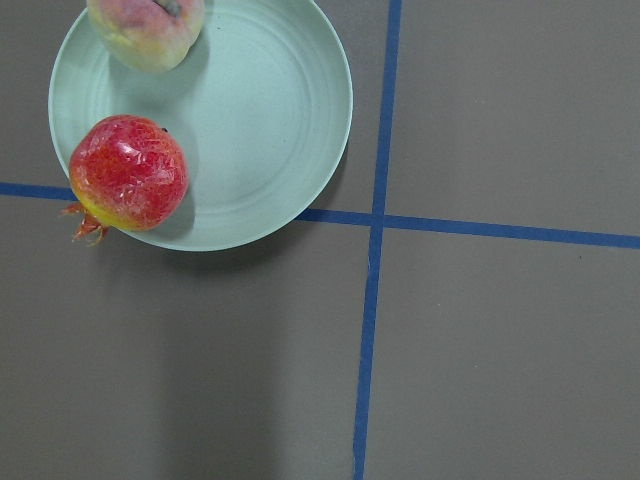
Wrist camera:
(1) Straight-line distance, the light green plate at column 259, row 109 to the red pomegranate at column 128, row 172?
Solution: 0.124 m
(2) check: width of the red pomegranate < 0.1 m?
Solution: yes
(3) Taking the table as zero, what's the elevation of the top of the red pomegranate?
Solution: 0.080 m
